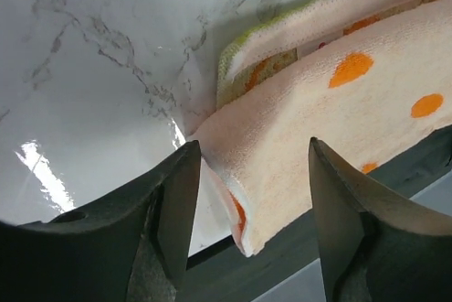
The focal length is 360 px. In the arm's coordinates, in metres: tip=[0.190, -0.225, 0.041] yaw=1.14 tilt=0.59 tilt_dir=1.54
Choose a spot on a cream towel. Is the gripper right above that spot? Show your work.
Cream towel: at (435, 66)
Going straight down, the gripper lands at: (241, 137)
Error right in the image ≈ 0.139 m
Error up in the image ≈ -0.010 m, after correcting for the viewing angle (in raw pixels, the point is above the landing spot)
Image right, in the arm's axes = (cos(yaw), sin(yaw)) = (cos(1.14), sin(1.14)) = (0.418, 0.909)
Image up, in the arm's axes = (-sin(yaw), cos(yaw)) = (-0.909, 0.418)
Move = error right × image right + error up × image up = 0.139 × (0.418, 0.909) + (-0.010) × (-0.909, 0.418) = (0.067, 0.122) m
Target = tip + move = (0.190, -0.225) + (0.067, 0.122) = (0.257, -0.103) m
Distance to move = √(0.067² + 0.122²) = 0.139 m
Lined up (within 0.02 m)? 0.139 ≥ 0.02, so no
